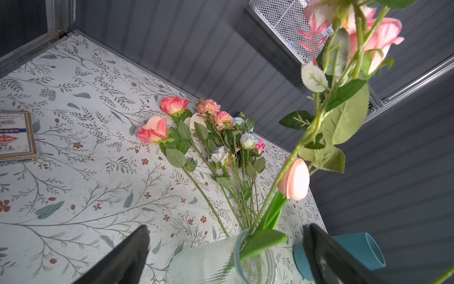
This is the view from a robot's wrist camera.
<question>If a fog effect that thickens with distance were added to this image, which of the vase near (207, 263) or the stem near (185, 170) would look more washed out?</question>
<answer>The stem</answer>
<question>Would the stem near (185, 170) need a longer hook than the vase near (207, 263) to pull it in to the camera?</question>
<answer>Yes</answer>
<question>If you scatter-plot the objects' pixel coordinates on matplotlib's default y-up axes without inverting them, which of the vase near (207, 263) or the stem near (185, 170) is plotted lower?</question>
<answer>The stem</answer>
